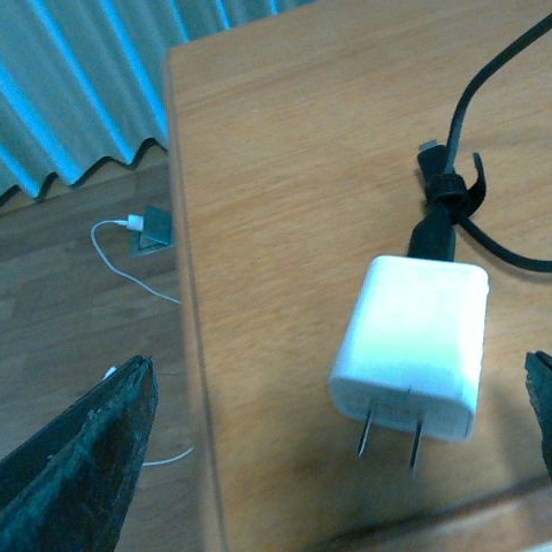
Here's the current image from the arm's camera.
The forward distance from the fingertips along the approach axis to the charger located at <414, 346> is 2 centimeters.
